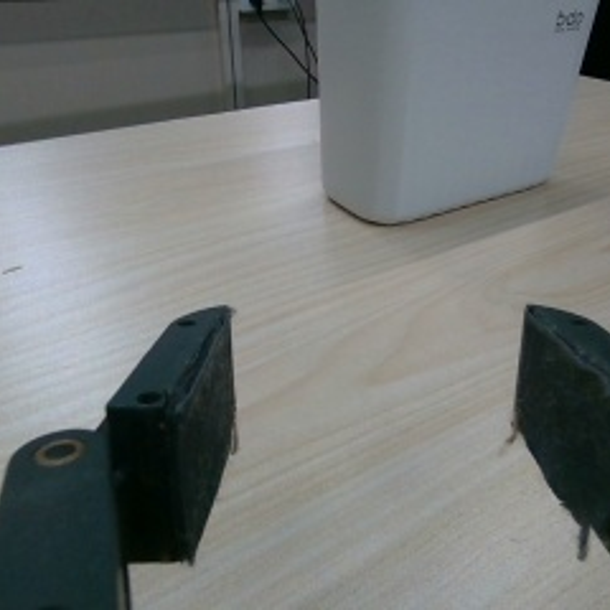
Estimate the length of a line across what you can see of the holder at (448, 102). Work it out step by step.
Real span ≈ 14.2 cm
Edge pixels: (321, 113), (568, 113)
Span in pixels = 568 - 321 = 247 px
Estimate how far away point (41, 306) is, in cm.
22.8
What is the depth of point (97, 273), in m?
0.250
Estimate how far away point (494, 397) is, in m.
0.188
